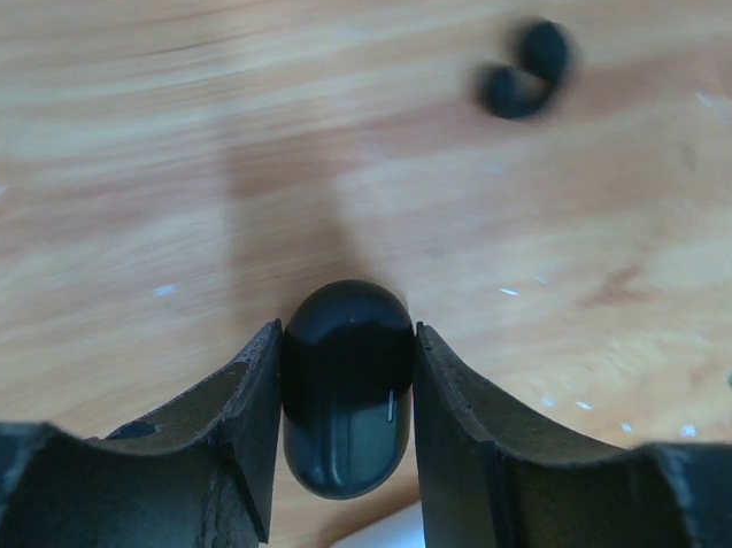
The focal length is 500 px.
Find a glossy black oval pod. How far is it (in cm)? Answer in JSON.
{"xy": [347, 344], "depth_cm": 12.9}
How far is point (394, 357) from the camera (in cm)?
13.3
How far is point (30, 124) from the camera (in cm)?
13.0
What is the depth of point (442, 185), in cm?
14.8
